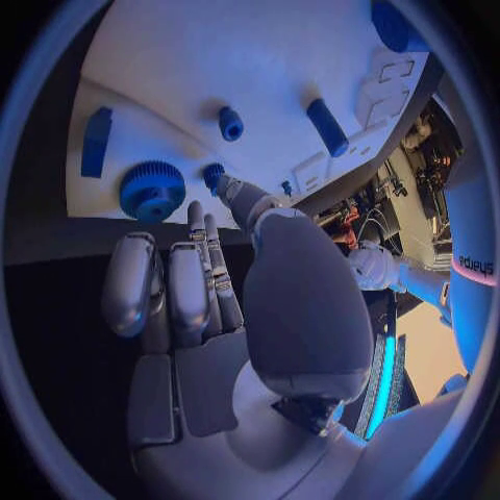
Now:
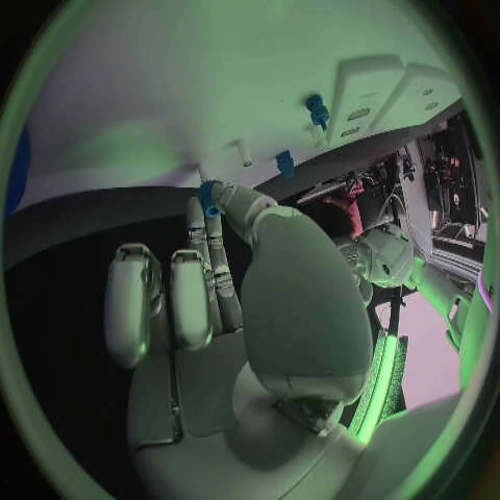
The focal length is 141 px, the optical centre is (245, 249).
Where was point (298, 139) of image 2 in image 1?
[281, 198]
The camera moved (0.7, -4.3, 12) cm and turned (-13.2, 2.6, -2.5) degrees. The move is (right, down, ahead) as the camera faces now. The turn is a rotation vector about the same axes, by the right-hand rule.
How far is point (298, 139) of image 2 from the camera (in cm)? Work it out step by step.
In image 1: (281, 198)
Lens distortion: too large to triangulate
Estimated depth: about 13.7 cm
